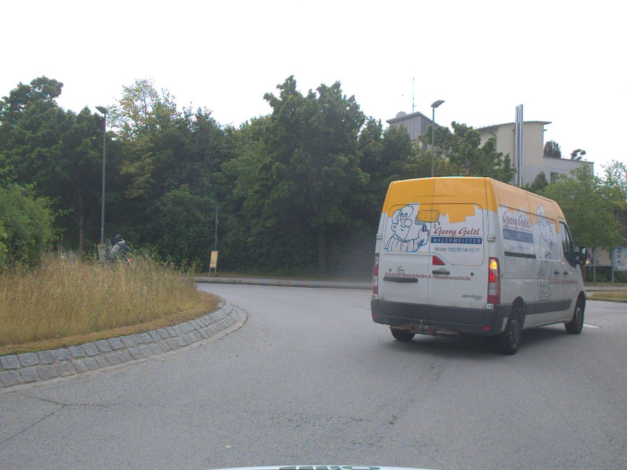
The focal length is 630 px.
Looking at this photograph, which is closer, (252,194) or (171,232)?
(252,194)

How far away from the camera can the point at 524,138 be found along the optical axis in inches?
2107

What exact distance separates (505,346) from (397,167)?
77.6 ft

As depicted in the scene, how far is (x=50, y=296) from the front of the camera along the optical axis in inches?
338

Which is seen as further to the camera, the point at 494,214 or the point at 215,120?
the point at 215,120

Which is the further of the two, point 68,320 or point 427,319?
point 427,319

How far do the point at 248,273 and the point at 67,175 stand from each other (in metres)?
11.0

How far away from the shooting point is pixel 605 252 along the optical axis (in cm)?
3670

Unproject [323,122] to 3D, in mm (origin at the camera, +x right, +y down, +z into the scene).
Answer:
(469, -5001, 29578)

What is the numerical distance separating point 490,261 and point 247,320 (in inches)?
200

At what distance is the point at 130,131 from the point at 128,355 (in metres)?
35.0

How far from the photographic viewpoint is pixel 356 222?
3150 cm

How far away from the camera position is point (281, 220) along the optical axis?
31.6 meters

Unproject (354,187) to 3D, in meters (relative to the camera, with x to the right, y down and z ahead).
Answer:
(2.13, -2.39, 33.32)

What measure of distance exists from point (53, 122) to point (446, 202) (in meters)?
31.8

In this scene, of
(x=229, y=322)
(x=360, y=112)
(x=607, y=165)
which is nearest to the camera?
(x=229, y=322)

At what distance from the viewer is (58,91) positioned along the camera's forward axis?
4808 centimetres

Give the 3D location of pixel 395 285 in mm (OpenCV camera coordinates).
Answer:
(1204, 708, 9400)

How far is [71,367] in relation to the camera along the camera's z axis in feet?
22.3

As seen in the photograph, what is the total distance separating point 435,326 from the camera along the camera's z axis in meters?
8.79

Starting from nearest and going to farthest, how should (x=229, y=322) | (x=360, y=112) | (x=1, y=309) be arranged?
(x=1, y=309)
(x=229, y=322)
(x=360, y=112)

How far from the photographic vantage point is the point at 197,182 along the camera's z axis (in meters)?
35.8

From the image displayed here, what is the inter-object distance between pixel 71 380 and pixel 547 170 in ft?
176
